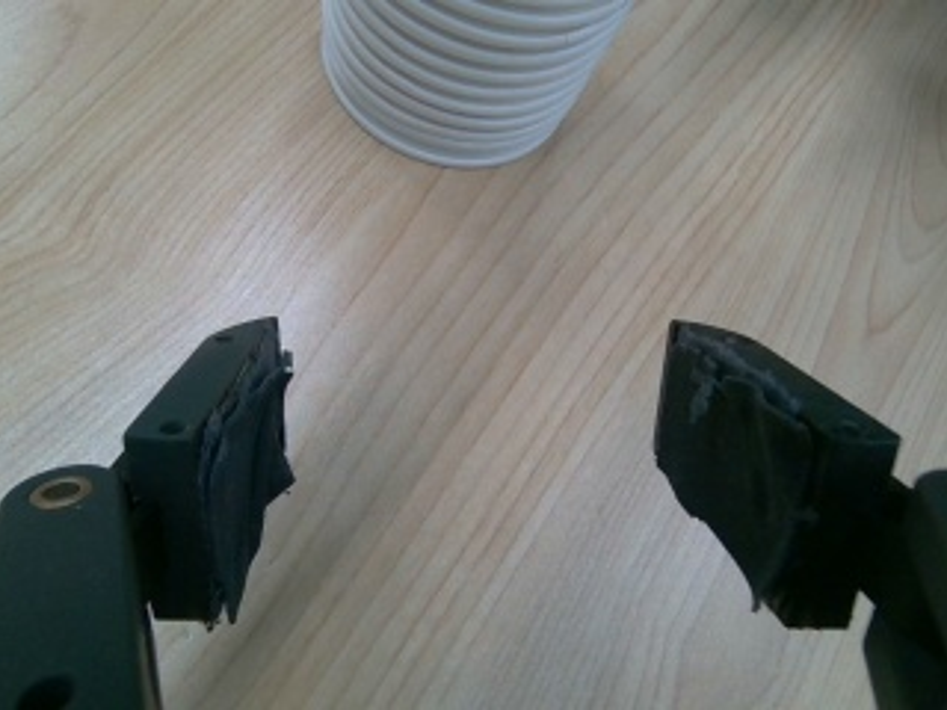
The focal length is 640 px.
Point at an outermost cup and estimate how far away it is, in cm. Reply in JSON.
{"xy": [457, 75], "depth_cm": 14.2}
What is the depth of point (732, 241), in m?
0.18
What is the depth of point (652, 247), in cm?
17.6
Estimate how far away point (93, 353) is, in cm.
13.9
